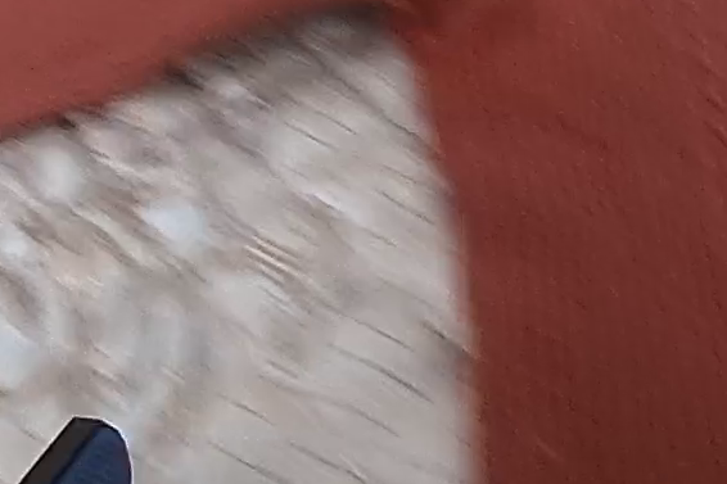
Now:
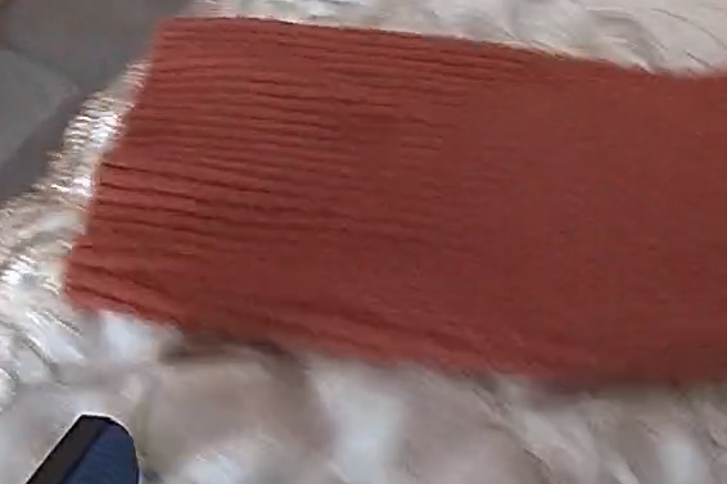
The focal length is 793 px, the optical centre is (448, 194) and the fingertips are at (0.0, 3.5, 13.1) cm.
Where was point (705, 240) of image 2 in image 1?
[84, 23]
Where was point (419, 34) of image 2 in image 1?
out of view
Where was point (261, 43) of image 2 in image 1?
out of view
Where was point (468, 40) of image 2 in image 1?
out of view
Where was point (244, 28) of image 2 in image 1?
out of view
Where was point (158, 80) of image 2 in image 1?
out of view
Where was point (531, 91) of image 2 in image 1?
out of view
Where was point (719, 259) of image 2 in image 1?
[91, 31]
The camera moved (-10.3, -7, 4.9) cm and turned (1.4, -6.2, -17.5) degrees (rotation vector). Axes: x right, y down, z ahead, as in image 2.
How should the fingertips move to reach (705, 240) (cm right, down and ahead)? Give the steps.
In image 1: (84, 23)
Lens distortion: too large to triangulate
Depth by eye ≈ 14.4 cm
Right of the camera ≈ 4.9 cm
Down from the camera ≈ 0.9 cm
Offset = (right, down, depth) - fingertips = (4.9, 0.9, 14.4) - (0.0, 3.5, 13.1) = (4.9, -2.6, 1.3) cm
Between the fingers? no
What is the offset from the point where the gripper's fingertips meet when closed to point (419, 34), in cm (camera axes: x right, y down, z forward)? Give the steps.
In image 1: out of view, so can't triangulate
Depth by eye ≈ 18.0 cm
Right of the camera = (x - centre x) × depth / focal length = (419 - 448) × 18.0 / 793 = -0.7 cm
Down from the camera = (y - centre y) × depth / focal length = (34 - 194) × 18.0 / 793 = -3.6 cm
Offset = (right, down, depth) - fingertips = (-0.7, -3.6, 18.0) - (0.0, 3.5, 13.1) = (-0.7, -7.1, 4.9) cm
Between the fingers? no
